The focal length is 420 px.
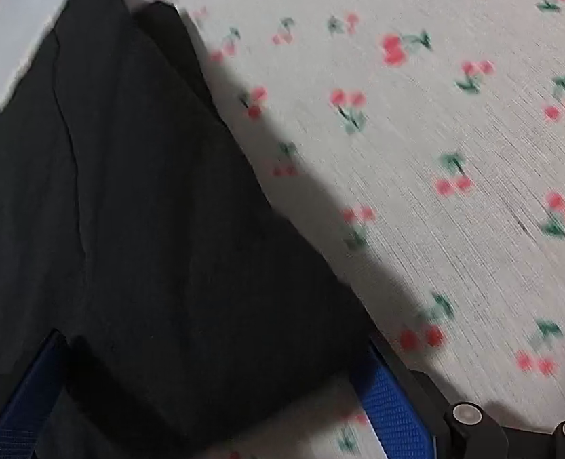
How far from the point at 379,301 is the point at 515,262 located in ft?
0.141

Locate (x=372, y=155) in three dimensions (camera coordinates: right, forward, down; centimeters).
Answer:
(3.0, 13.5, -2.4)

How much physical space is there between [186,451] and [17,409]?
0.189 ft

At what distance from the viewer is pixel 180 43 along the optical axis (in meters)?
0.194

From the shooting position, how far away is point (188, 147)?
0.140 metres

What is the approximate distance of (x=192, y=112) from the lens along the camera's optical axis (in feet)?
0.485

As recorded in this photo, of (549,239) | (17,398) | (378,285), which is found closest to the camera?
(17,398)

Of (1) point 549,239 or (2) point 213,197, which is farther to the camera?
(2) point 213,197

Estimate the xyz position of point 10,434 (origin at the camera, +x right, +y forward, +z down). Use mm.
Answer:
(-58, 70, 48)

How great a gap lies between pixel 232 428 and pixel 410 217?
83 millimetres

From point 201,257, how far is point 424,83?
9.3cm

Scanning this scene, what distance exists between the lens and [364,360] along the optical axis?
10.9 centimetres

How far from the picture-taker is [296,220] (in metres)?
0.146

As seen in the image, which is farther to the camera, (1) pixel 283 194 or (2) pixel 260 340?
(1) pixel 283 194

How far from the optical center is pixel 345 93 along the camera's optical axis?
0.145 m

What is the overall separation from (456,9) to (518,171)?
62 mm

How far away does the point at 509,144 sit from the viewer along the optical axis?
0.110m

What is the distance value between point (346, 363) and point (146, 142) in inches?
4.02

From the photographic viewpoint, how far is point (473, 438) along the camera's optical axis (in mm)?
71

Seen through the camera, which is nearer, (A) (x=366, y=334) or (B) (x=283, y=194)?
(A) (x=366, y=334)

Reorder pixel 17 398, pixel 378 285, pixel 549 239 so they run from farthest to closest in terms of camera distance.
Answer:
pixel 378 285 > pixel 549 239 > pixel 17 398

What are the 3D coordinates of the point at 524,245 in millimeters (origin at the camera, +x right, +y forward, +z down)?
(69, 104, 5)

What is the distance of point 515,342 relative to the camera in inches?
3.93
